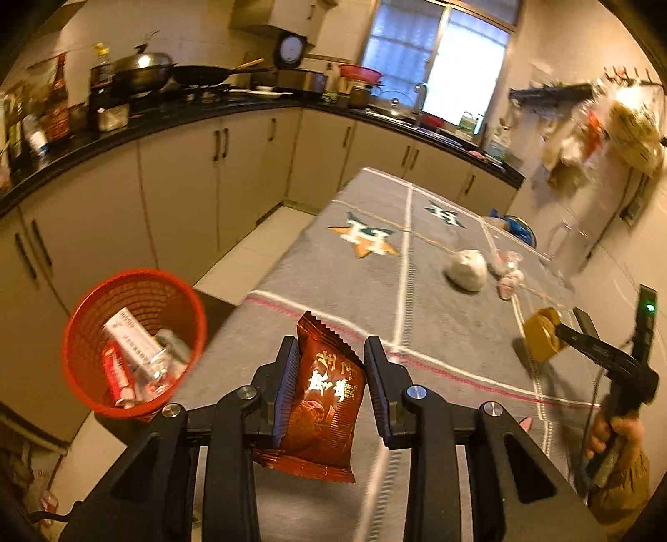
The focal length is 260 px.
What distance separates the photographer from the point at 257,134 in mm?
1069

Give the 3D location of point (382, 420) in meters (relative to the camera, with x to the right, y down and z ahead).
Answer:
(0.016, 0.047, 0.073)

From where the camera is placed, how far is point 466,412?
2.68 inches

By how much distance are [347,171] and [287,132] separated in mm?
452

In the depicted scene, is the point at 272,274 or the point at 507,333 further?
the point at 507,333

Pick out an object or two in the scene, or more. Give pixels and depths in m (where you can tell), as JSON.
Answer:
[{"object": "red snack packet", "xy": [322, 397], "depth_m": 0.095}, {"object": "red mesh trash basket", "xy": [134, 341]}]

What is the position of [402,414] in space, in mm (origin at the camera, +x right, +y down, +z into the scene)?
(23, 44, 71)

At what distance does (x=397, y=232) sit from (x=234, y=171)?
94.3cm

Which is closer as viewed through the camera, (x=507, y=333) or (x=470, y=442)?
(x=470, y=442)

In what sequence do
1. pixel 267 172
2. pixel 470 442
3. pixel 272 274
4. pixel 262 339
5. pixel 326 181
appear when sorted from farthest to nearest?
pixel 326 181 → pixel 267 172 → pixel 272 274 → pixel 262 339 → pixel 470 442

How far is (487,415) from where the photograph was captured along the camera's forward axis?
0.061 m

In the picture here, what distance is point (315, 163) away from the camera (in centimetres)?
155.5

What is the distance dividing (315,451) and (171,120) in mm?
870

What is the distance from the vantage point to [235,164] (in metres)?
1.030

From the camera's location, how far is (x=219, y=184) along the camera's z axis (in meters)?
0.978

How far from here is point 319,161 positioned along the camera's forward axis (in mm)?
1542

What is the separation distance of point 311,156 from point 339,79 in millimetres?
597

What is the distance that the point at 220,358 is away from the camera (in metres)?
0.177
